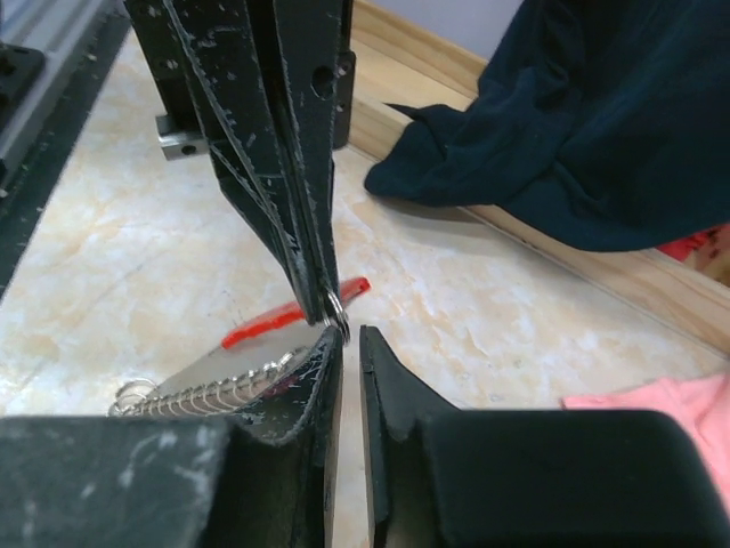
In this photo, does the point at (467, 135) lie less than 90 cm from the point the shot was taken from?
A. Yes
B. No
A
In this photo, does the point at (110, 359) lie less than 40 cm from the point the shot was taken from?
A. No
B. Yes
B
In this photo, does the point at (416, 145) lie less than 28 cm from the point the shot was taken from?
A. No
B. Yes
A
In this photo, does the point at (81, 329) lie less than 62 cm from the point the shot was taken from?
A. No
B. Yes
B
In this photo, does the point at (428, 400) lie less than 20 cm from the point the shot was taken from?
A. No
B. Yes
B
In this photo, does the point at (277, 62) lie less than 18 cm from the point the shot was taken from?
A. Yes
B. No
A
